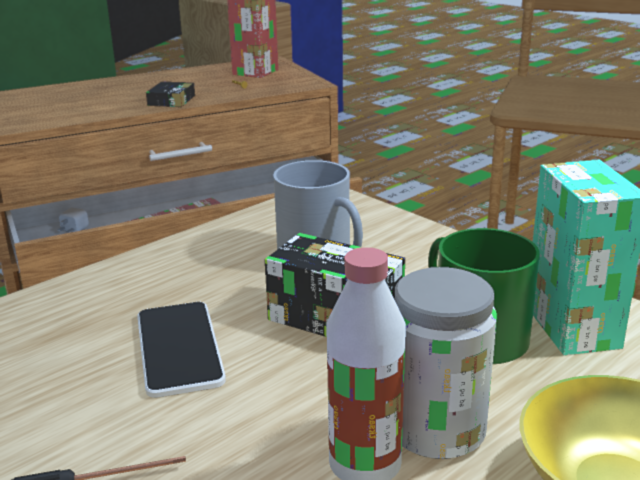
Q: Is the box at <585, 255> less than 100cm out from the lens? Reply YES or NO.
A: YES
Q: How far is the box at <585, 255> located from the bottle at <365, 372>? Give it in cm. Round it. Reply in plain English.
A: My estimate is 26cm.
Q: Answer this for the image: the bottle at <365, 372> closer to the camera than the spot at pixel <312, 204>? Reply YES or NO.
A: YES
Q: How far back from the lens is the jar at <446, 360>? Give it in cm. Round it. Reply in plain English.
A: That's 59cm.
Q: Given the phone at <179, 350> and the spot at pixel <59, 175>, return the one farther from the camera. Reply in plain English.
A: The spot at pixel <59, 175> is farther.
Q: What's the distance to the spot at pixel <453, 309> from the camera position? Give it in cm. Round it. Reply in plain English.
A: 59cm.
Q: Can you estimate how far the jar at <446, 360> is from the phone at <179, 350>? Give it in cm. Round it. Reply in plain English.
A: About 29cm.
